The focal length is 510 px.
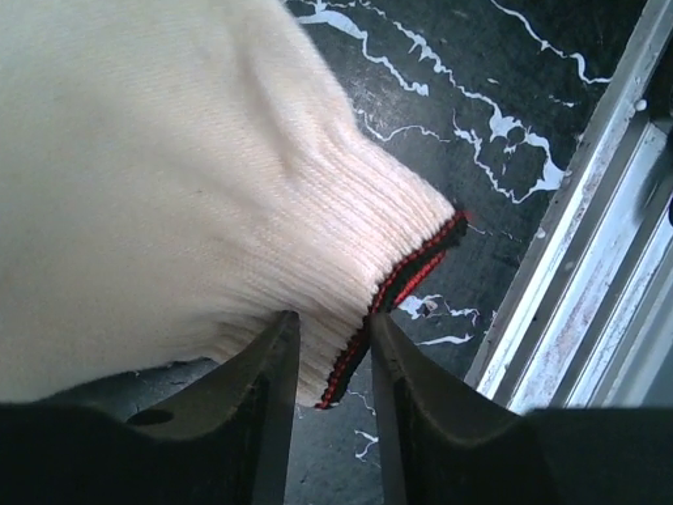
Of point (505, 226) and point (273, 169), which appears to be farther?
point (505, 226)

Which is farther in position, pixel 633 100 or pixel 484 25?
pixel 633 100

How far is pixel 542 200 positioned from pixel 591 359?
76 mm

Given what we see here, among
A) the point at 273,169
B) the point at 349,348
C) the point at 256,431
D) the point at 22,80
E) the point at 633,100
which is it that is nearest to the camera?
the point at 256,431

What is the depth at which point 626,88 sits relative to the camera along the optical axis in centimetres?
18.1

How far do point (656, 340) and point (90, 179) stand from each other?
0.741ft

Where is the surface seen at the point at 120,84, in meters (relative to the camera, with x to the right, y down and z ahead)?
(-0.051, -0.039, 0.120)

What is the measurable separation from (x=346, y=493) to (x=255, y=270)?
0.299ft

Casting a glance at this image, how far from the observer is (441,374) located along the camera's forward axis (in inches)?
3.79

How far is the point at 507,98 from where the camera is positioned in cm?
16.3

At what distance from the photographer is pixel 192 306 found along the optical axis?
138mm

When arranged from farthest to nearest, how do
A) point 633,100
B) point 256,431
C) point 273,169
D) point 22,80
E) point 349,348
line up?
point 633,100 → point 349,348 → point 273,169 → point 22,80 → point 256,431

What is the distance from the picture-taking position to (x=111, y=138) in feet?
0.400

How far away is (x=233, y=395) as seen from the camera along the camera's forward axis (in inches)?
3.36

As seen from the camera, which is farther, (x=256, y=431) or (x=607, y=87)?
(x=607, y=87)

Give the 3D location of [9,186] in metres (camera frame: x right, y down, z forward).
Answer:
(-0.075, -0.015, 0.117)

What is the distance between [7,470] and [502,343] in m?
0.178

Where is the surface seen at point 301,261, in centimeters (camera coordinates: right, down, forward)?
(-1.0, 0.2, 14.4)

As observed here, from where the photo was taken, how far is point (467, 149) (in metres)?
0.162

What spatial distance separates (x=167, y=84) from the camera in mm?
124

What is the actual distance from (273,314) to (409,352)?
0.051 metres

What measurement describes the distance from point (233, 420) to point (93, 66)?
0.091 m

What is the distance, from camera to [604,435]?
0.033 meters
